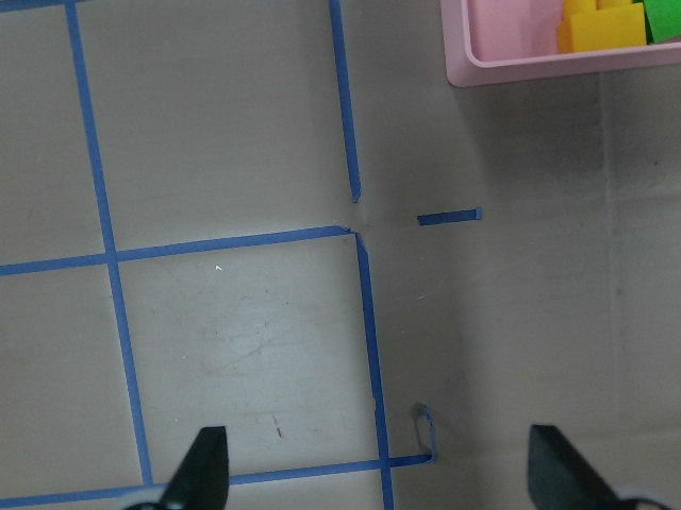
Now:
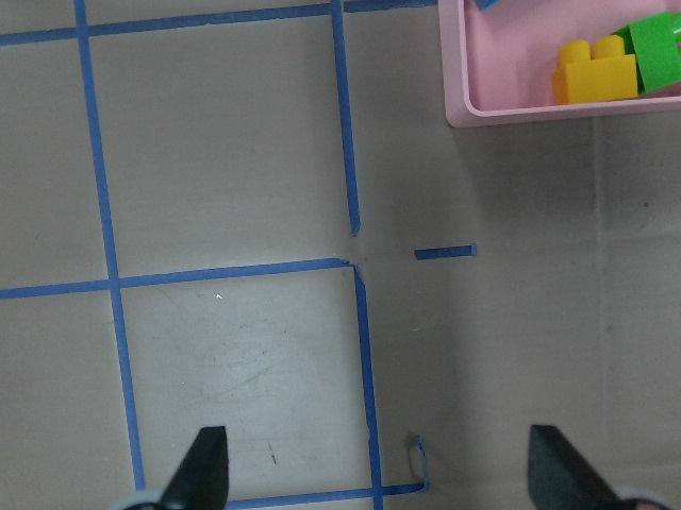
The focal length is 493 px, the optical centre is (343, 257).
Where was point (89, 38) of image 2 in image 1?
[76, 4]
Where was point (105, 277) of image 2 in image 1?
[102, 251]
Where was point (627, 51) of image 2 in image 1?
[634, 1]
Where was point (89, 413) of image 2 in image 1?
[91, 390]
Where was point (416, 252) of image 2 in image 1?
[419, 217]
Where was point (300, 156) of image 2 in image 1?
[297, 121]
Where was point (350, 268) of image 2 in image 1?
[352, 235]
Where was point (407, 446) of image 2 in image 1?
[413, 417]
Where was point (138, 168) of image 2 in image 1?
[132, 138]
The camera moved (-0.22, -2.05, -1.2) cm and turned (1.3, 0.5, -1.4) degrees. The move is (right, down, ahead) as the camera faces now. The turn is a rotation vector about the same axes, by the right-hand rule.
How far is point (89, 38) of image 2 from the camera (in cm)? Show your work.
In image 1: (76, 4)
Lens distortion: small
Without the rotation = (76, 4) rotated by (-1.3, -0.5, 1.4) degrees = (80, 10)
Parallax in y = 10 - 38 = -28 px
Pixels from centre = 10 - 257 = -247 px
Depth = (focal length * move down - pixels from centre * move ahead) / parallax = (493 * (-2.05) - (-247) * (-1.2)) / (-28) = (-1010.65 - 296.4) / (-28) = -1307.05 / (-28) = 46.7 cm
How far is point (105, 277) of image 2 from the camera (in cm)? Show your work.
In image 1: (102, 251)
Lens distortion: small
Without the rotation = (102, 251) rotated by (-1.3, -0.5, 1.4) degrees = (97, 256)
Parallax in y = 256 - 277 = -21 px
Pixels from centre = 256 - 257 = -1 px
Depth = (focal length * move down - pixels from centre * move ahead) / parallax = (493 * (-2.05) - (-1) * (-1.2)) / (-21) = (-1010.65 - 1.2) / (-21) = -1011.85 / (-21) = 48.2 cm
